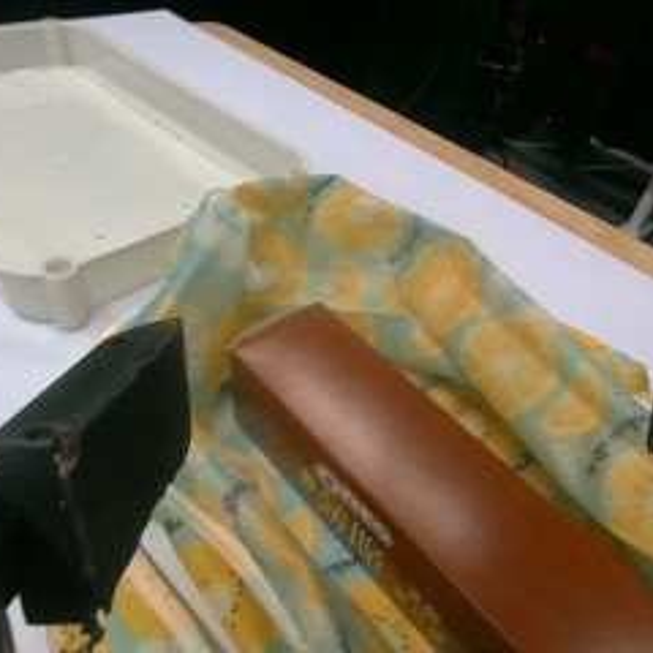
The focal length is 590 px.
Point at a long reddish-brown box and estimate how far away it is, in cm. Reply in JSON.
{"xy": [504, 580], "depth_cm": 18.5}
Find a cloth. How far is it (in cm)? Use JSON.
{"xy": [292, 240], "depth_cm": 32.0}
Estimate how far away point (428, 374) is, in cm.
30.9
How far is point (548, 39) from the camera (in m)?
1.93
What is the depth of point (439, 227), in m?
0.30
